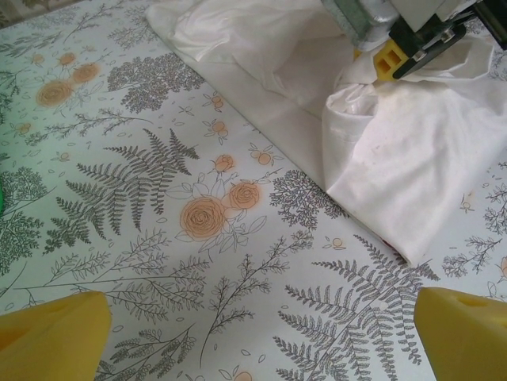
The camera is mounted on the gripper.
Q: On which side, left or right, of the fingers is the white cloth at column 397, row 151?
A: right
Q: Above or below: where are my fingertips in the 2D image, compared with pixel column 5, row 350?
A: above
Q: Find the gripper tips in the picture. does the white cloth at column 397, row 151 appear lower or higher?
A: higher
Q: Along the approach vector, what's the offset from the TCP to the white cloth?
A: 17.7 cm
